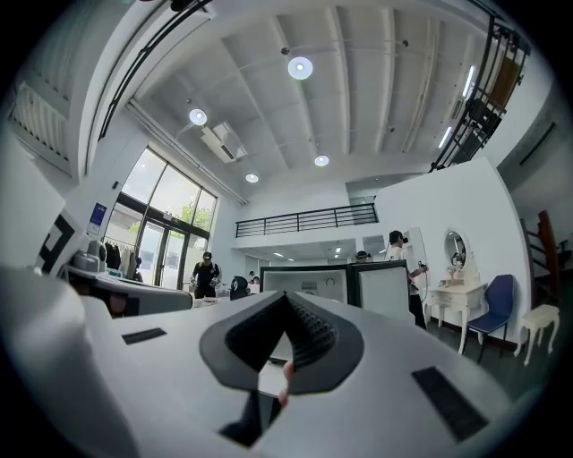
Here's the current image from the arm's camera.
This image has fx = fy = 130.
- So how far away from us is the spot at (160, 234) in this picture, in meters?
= 3.11
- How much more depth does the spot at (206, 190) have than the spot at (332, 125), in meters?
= 0.81
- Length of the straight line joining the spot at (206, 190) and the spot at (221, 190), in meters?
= 0.60
